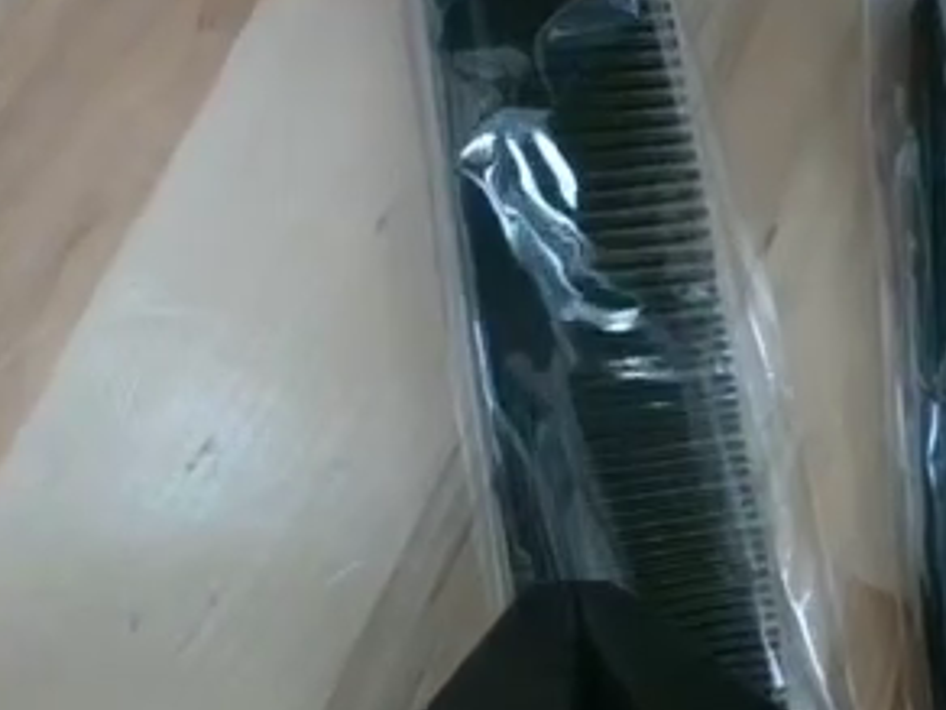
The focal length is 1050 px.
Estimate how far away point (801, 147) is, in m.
0.120
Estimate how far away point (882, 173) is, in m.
0.121
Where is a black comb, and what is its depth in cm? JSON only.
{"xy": [626, 487], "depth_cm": 11.3}
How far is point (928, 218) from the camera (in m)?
0.120
